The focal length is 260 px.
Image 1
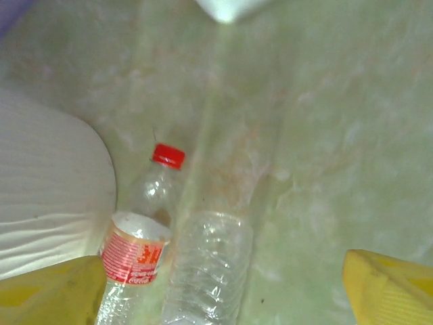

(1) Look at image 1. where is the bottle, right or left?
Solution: Left
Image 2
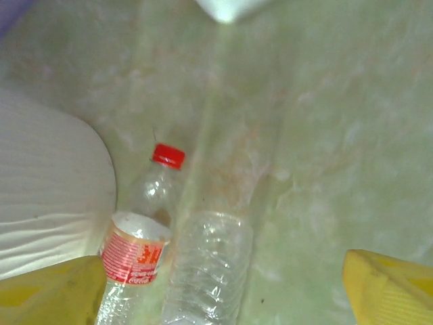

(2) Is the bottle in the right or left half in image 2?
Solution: Left
